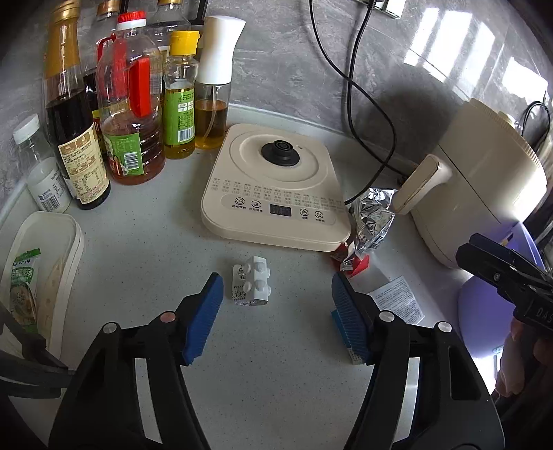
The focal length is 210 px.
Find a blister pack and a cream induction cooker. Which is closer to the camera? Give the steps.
Blister pack: pixel (250, 285), depth ~ 17.6 cm
Cream induction cooker: pixel (277, 186), depth ~ 25.4 cm
Comparison: 17.6 < 25.4
Closer: blister pack
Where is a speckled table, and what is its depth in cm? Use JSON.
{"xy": [277, 380], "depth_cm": 14.5}
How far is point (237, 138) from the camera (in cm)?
29.9
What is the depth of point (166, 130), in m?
0.244
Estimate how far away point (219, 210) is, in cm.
20.9
